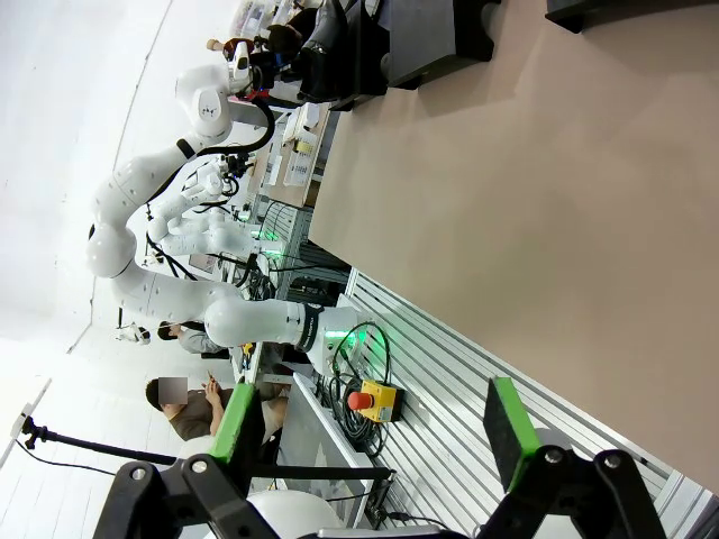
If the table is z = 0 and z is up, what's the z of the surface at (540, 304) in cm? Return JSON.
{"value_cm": 0.0}
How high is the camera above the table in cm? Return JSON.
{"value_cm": 32.0}
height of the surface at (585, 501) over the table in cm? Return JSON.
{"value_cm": 20.9}
